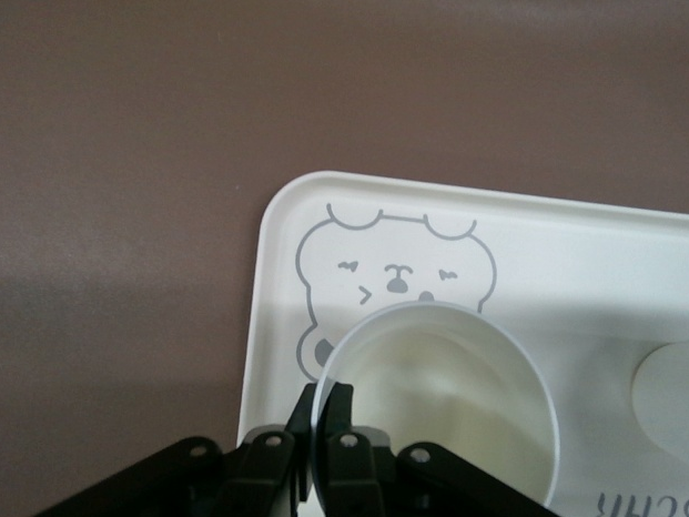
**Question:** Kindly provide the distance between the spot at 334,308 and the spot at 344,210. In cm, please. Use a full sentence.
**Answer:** Taking depth into account, the spot at 334,308 and the spot at 344,210 are 5.0 centimetres apart.

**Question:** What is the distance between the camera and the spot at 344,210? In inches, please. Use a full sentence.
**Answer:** In this image, the depth of the spot at 344,210 is roughly 8.5 inches.

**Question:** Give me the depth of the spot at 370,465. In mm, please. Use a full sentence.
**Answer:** Along the camera's viewing axis, the spot at 370,465 is 107 millimetres out.

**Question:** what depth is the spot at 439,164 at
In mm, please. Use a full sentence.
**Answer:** From the viewpoint of this photo, the spot at 439,164 is 227 millimetres away.

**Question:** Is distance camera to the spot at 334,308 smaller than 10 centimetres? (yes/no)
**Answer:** No.

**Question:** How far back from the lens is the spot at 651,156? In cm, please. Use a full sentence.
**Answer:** Looking through the camera, the spot at 651,156 is about 23.8 centimetres away.

